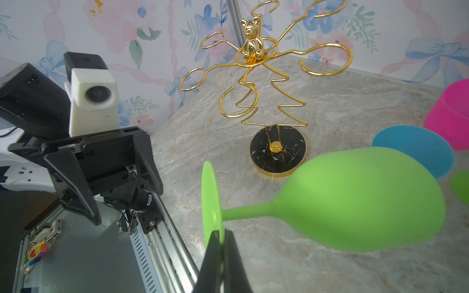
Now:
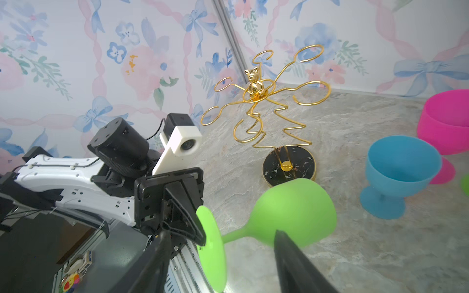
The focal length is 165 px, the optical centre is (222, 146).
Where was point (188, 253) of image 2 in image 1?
[164, 228]
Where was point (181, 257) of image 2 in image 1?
[156, 232]
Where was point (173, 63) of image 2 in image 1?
[154, 10]
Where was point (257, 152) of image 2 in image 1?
[246, 128]
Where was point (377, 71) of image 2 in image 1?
[388, 49]
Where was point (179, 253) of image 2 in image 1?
[154, 229]
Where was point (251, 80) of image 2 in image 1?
[248, 35]
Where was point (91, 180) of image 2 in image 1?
moved
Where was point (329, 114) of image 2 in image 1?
[328, 94]
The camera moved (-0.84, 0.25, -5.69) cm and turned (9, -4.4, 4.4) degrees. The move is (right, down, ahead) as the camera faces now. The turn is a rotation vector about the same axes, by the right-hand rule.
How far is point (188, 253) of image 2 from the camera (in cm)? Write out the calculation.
Match in image 1: (164, 228)
Lens distortion: small, but non-square pixels can throw off triangulation
Estimated depth ≈ 51.1 cm
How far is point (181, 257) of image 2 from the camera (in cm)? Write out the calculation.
Match in image 1: (156, 232)
Lens distortion: small, but non-square pixels can throw off triangulation
Estimated depth ≈ 51.4 cm
